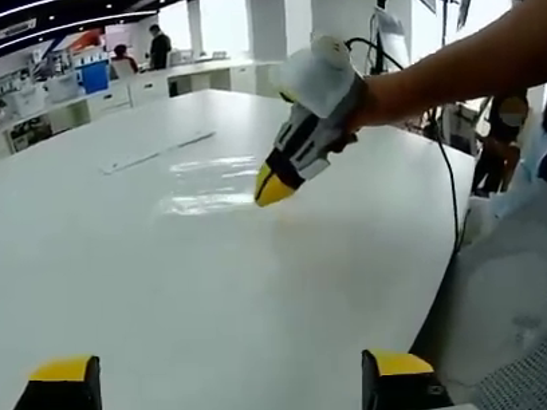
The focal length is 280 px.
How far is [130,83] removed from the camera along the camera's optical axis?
2.35 metres

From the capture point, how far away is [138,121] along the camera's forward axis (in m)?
0.90

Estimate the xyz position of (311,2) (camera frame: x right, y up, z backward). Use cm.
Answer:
(77.2, 335.9, -380.0)

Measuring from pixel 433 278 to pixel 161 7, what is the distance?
7.42 m

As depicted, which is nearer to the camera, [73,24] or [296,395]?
[296,395]

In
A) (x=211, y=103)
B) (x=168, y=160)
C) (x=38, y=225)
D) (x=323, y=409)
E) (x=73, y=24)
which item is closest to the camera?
(x=323, y=409)

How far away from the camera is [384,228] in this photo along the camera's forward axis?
1.219 feet

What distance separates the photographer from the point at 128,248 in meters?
0.32

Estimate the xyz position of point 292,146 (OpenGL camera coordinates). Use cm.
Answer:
(2.4, 7.0, -33.5)

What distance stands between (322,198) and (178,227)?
8.50 inches

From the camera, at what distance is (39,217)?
14.67 inches

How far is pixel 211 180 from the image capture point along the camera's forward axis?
47.9 centimetres

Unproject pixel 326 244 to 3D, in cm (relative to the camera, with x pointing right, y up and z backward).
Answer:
(6.5, -4.7, -34.0)

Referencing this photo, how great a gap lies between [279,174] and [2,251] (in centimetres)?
44.5

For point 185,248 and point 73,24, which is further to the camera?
point 73,24

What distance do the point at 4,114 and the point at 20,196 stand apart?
2558 millimetres

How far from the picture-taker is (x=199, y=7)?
457.5 centimetres

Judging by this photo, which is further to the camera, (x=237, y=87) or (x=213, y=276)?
(x=237, y=87)

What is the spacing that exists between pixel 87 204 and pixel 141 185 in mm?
104

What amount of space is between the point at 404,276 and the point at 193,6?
627.9 centimetres

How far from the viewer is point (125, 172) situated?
516 mm

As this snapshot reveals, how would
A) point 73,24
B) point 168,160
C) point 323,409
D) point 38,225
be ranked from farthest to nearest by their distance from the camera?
point 73,24
point 168,160
point 38,225
point 323,409

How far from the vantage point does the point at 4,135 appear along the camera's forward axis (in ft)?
5.29
